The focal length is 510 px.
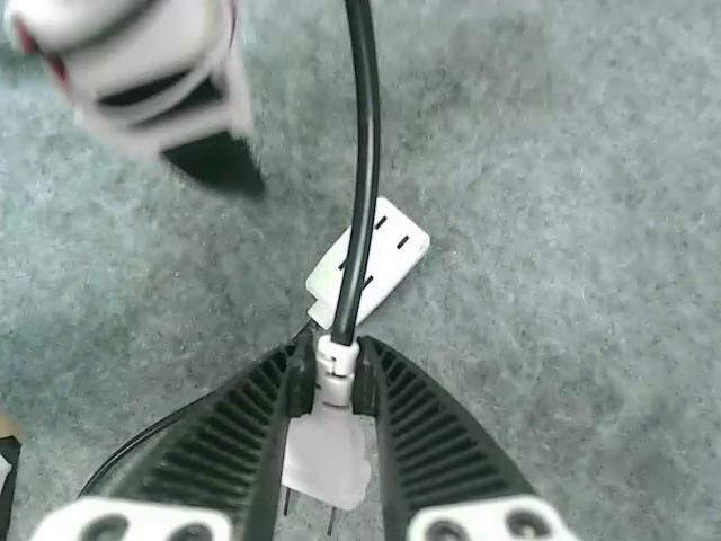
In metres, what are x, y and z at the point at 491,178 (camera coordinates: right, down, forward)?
(0.063, -0.040, 0.235)

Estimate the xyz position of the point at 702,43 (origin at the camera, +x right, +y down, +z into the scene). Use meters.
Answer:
(0.167, -0.107, 0.246)

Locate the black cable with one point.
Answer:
[363,168]

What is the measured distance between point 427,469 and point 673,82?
0.240 meters

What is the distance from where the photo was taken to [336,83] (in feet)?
0.792

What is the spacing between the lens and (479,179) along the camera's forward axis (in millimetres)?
235

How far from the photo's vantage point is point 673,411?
0.721 ft

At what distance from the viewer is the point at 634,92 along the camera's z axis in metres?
0.241

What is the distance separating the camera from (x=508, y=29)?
0.806 feet

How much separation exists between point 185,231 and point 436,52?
5.69 inches

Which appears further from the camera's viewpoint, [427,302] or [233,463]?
[427,302]

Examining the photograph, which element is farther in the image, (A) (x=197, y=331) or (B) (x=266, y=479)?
(A) (x=197, y=331)

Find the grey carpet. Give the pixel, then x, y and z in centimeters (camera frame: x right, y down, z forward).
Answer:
(563, 224), at (9.4, -1.8, 23.2)

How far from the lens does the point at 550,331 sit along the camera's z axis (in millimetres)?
225

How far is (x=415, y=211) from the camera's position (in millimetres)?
232

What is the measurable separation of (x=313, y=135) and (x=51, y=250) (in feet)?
0.422

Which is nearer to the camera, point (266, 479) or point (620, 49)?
point (266, 479)

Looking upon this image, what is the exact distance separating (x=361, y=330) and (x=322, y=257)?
0.037m

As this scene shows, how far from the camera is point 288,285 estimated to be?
0.747ft
